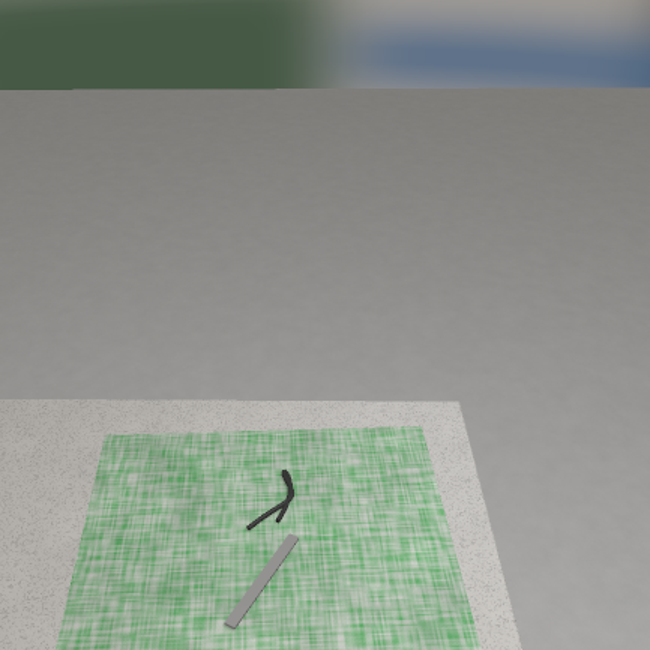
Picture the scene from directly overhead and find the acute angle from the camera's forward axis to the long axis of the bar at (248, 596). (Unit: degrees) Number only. 26
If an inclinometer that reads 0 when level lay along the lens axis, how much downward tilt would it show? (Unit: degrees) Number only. 33
